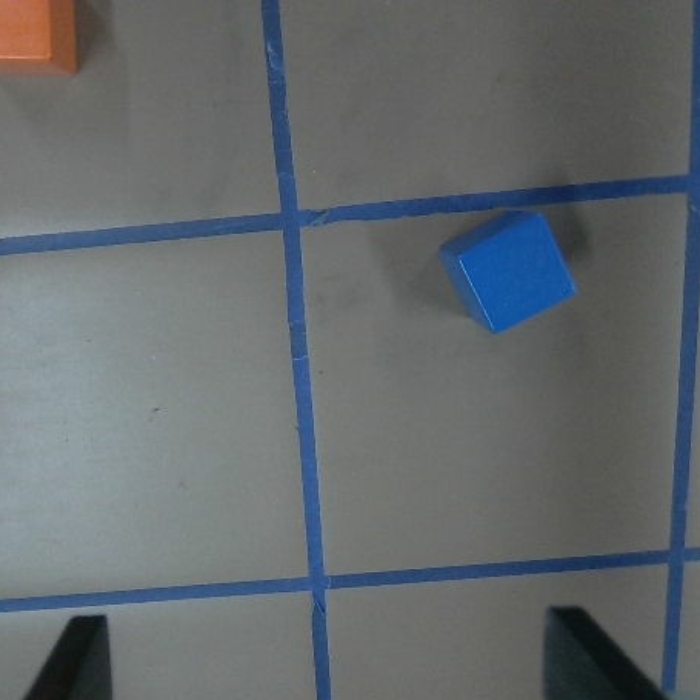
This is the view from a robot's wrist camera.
The gripper is lined up with the blue block at (506, 270) once it moves 4.4in right and 3.4in up.
The blue block at (506, 270) lies ahead of the gripper tips, along the gripper axis, by 9.0in.
